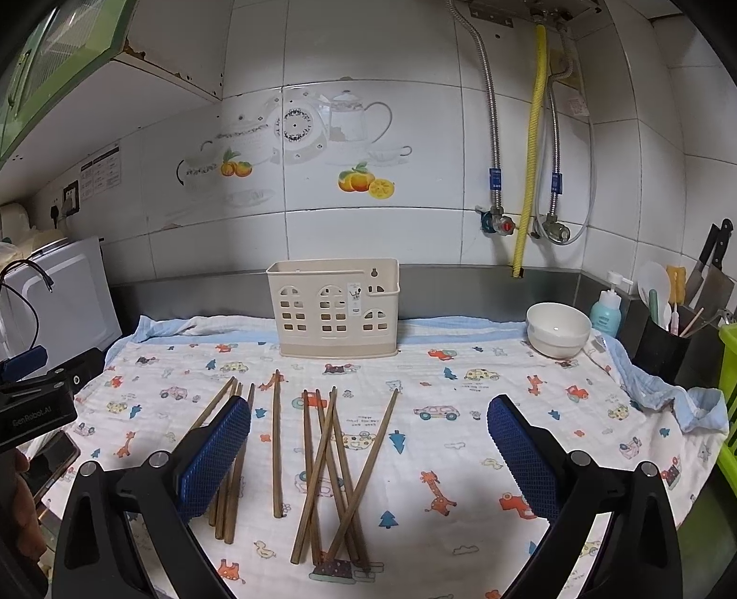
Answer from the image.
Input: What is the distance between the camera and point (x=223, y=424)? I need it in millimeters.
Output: 80 mm
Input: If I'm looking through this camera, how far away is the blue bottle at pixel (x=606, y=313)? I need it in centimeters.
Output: 40.6 cm
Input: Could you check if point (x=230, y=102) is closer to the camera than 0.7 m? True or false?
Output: True
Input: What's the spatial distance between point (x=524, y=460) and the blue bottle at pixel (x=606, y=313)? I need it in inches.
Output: 20.3 in
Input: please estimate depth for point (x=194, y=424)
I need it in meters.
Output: 0.299 m
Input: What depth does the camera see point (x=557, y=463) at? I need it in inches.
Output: 2.3 in
